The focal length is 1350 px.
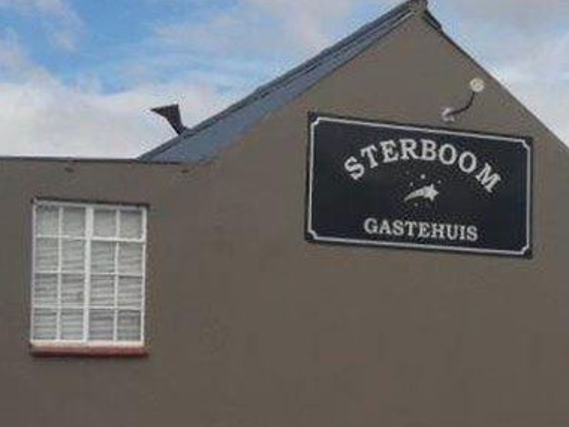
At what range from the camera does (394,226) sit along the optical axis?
14.1 meters

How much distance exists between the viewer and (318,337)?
13646 mm

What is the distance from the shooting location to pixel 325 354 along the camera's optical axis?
44.9ft

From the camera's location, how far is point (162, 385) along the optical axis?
1281 centimetres

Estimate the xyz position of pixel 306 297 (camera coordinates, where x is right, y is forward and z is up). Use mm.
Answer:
(220, 13614, -847)

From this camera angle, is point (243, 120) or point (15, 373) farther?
point (243, 120)

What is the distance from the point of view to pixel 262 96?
16385 millimetres

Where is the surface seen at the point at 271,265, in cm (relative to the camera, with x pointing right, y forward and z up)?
(-13, 1346, -52)

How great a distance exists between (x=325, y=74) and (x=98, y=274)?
10.5 feet

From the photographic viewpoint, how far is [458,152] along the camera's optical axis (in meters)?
14.6

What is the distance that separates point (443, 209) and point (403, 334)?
1.43 metres

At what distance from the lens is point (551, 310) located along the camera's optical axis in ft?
48.8

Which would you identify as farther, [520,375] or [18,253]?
[520,375]

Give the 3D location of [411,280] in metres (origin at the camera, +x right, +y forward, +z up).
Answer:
(1.33, 14.18, -0.71)

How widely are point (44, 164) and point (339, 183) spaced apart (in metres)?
3.09

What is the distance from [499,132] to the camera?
14.8 metres

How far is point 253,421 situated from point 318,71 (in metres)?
4.04

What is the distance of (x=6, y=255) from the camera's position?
40.6 feet

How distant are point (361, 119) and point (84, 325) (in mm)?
3630

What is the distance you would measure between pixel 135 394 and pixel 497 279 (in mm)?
4322
